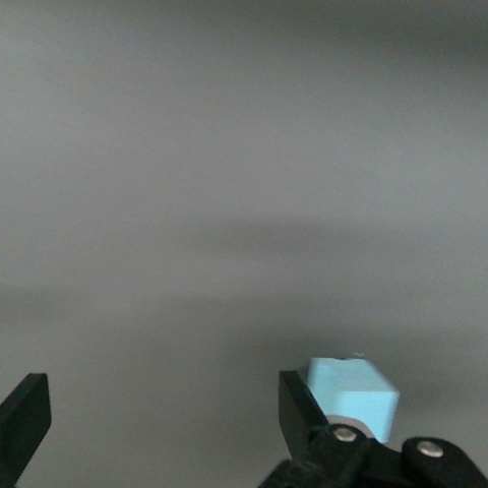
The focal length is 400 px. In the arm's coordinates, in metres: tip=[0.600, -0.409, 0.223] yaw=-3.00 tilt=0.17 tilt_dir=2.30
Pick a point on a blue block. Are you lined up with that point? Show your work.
Blue block: pixel (348, 386)
Going straight down, the gripper lands at: (156, 259)
Error right in the image ~ 0.176 m
Error up in the image ~ -0.118 m
Image right, in the arm's axes = (cos(yaw), sin(yaw)) = (cos(-3.00), sin(-3.00)) = (-0.990, -0.141)
Image up, in the arm's axes = (-sin(yaw), cos(yaw)) = (0.141, -0.990)
Move = error right * image right + error up * image up = 0.176 * (-0.990, -0.141) + (-0.118) * (0.141, -0.990) = (-0.191, 0.092) m
New position = tip + move = (0.600, -0.409) + (-0.191, 0.092) = (0.409, -0.317) m
Distance to move = sqrt((-0.191)**2 + 0.092**2) = 0.212 m
Lined up (within 0.02 m)? 0.212 >= 0.02, so no
